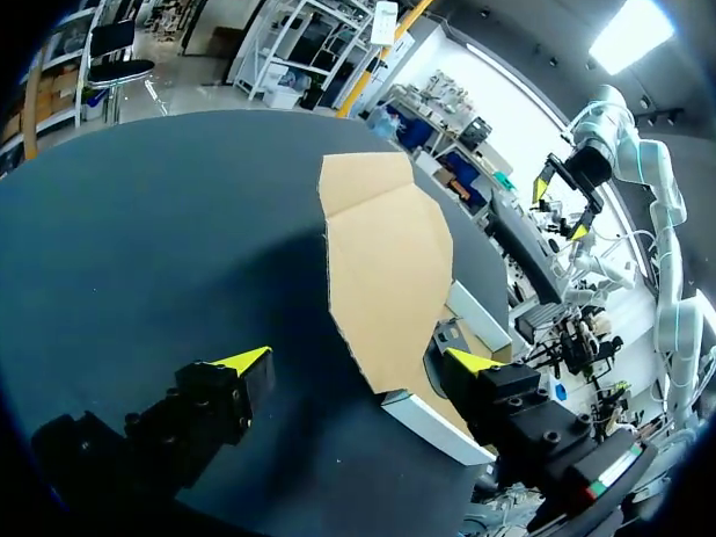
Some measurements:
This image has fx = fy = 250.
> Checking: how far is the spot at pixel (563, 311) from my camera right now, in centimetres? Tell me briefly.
Measured from the camera, the spot at pixel (563, 311) is 143.6 cm away.
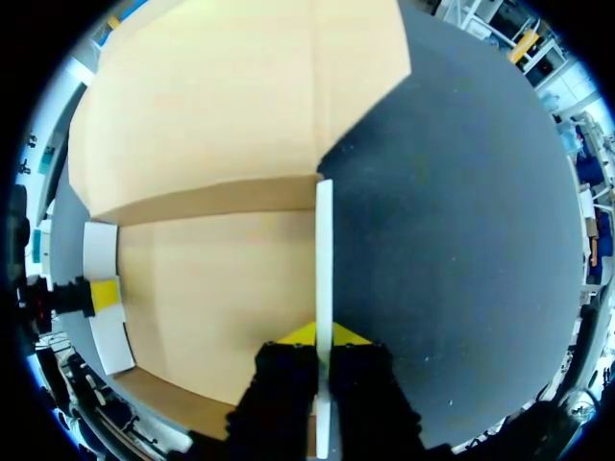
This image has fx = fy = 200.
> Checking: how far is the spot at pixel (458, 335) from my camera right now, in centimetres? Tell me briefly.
Measured from the camera, the spot at pixel (458, 335) is 10.6 cm away.
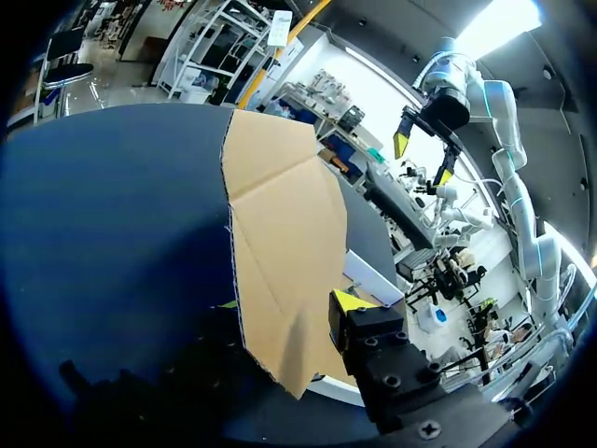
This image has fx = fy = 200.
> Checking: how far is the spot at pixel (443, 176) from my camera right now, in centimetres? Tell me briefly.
Measured from the camera, the spot at pixel (443, 176) is 25.7 cm away.
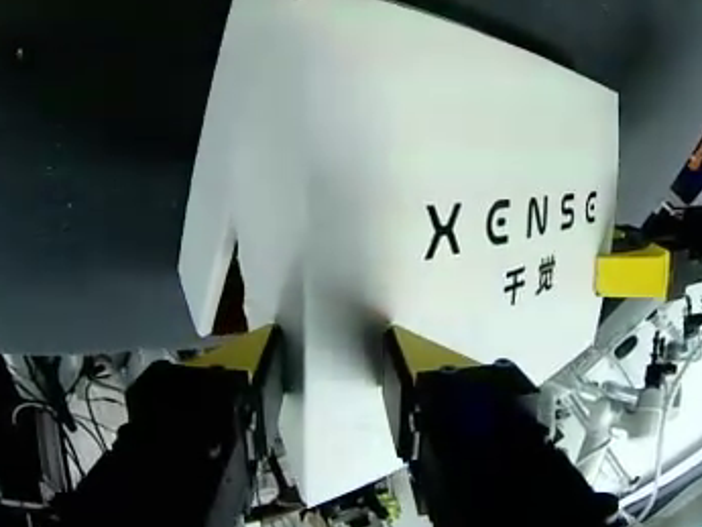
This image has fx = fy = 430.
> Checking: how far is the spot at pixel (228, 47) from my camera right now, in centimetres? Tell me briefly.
Measured from the camera, the spot at pixel (228, 47) is 11.4 cm away.
